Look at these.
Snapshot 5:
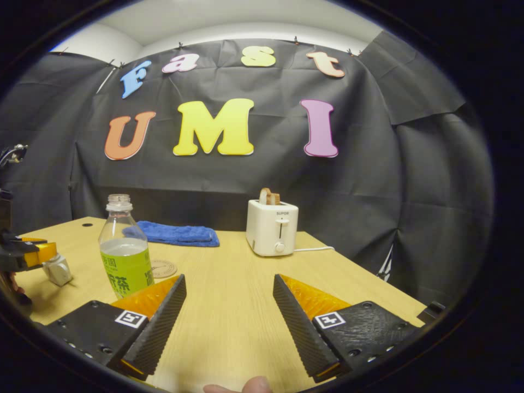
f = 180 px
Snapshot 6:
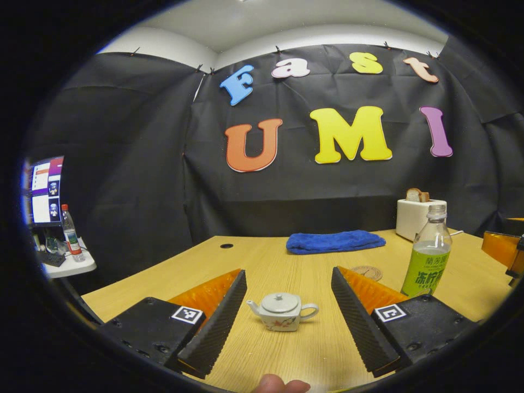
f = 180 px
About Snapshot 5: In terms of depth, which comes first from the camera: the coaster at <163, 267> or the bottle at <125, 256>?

The bottle is in front.

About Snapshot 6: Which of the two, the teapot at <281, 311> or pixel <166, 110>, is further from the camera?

I'd go with pixel <166, 110>.

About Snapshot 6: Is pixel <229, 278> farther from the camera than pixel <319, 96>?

No

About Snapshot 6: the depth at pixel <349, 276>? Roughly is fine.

The depth is 116 mm.

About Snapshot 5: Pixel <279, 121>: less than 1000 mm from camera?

Yes

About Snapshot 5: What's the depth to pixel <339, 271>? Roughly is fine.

About 397 mm.

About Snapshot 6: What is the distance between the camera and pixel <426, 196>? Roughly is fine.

Looks like 376 mm.

